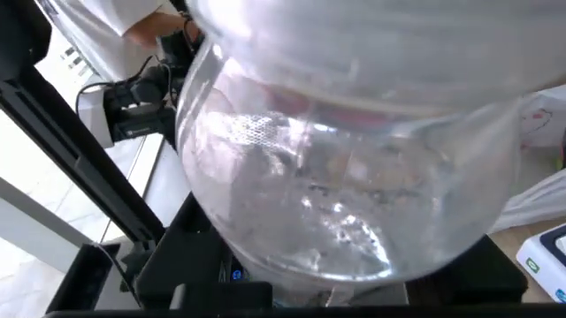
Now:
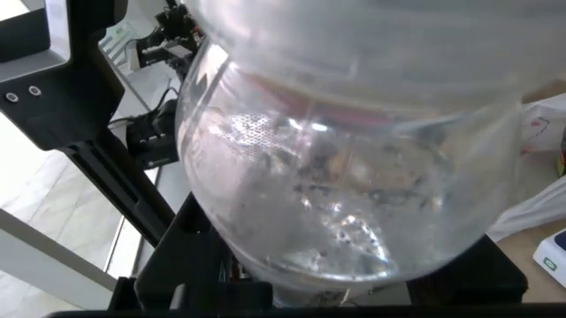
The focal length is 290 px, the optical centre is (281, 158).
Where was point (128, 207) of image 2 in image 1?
[69, 163]
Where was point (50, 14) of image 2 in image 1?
out of view
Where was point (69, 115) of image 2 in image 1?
out of view
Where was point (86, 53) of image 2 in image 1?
out of view
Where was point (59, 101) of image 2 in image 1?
out of view
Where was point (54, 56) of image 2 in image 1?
out of view
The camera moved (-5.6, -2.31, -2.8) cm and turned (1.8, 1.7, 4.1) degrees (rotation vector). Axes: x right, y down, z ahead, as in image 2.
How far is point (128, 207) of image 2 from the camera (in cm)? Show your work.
Match in image 1: (69, 163)
Lens distortion: small
Corrected for the turn = (69, 163) rotated by (-1.8, -1.7, -4.1) degrees = (56, 188)
Parallax in x = 56 − 128 = -72 px
Pixels from centre = 56 − 281 = -225 px
Depth = (focal length × move right − pixels from centre × move ahead) ÷ parallax = (290 × (-5.6) − (-225) × (-2.8)) ÷ (-72) = (-1624 − 630) ÷ (-72) = -2254 ÷ (-72) = 31.3 cm
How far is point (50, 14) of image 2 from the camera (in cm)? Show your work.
Match in image 1: out of view, so can't triangulate
Depth ≈ 20.1 cm
